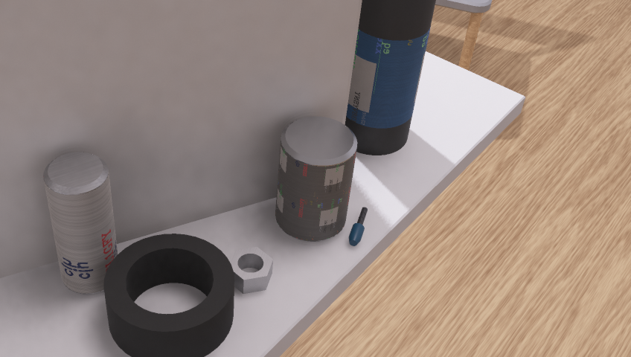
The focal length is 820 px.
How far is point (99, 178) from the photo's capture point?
682mm

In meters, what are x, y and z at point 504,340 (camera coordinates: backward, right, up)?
(-1.860, 0.430, -0.368)

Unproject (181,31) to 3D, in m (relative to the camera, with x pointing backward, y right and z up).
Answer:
(-0.687, -0.112, 0.123)

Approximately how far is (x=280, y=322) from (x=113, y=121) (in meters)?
0.24

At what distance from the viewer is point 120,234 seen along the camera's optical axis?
2.635 feet

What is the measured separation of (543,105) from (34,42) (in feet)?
7.07

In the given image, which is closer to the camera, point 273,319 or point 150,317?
point 150,317

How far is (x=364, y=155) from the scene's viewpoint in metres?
0.94

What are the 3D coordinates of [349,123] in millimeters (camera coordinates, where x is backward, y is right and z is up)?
(-930, 38, 63)

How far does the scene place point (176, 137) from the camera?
75.8 cm

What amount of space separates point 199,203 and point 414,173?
252mm

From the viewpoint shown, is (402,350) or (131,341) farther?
(402,350)

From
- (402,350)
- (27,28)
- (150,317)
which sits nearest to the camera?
(27,28)

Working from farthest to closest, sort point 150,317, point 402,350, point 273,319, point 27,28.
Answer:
1. point 402,350
2. point 273,319
3. point 150,317
4. point 27,28

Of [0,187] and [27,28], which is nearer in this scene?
[27,28]

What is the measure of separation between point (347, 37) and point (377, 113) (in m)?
0.14

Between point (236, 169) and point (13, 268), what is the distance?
0.758 feet

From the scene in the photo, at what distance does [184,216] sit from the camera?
0.83 m

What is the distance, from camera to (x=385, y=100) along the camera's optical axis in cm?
89.3

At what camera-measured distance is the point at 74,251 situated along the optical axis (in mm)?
715

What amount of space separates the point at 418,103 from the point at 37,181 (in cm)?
49.7

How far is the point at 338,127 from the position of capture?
0.80 meters

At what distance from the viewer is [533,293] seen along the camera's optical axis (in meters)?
1.97
